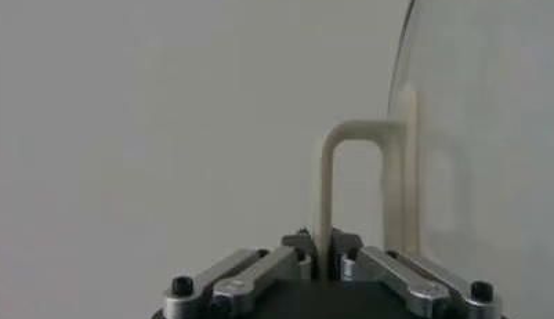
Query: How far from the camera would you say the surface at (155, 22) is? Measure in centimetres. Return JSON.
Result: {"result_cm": 62.5}
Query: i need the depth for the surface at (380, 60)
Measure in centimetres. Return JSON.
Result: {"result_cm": 57.5}
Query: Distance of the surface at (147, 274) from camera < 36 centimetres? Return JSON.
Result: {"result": false}
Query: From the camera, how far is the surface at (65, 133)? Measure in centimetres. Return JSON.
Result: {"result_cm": 65.0}
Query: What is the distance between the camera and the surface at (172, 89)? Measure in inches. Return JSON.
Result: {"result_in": 24.4}
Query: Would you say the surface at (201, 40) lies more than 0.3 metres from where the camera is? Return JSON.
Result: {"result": true}
